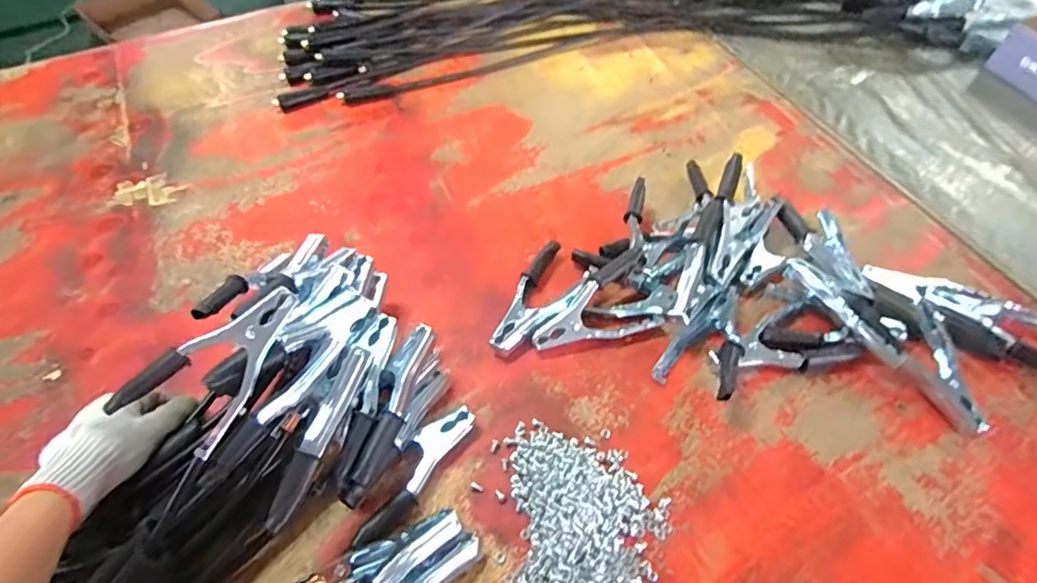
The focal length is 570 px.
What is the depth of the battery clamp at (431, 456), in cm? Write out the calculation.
Endpoints: (464, 405), (358, 548)
Physical size ≈ 15.8 cm
Size in pixels = √((464 - 358)² + (548 - 405)²) = 178 px
Distance = focal length · physical size / size in pixels = 570 · 15.8 / 178 = 50.6 cm
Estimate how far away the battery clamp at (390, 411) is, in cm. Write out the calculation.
Endpoints: (425, 324), (347, 507)
Physical size ≈ 17.2 cm
Size in pixels = √((425 - 347)² + (507 - 324)²) = 199 px
Distance = focal length · physical size / size in pixels = 570 · 17.2 / 199 = 49.3 cm
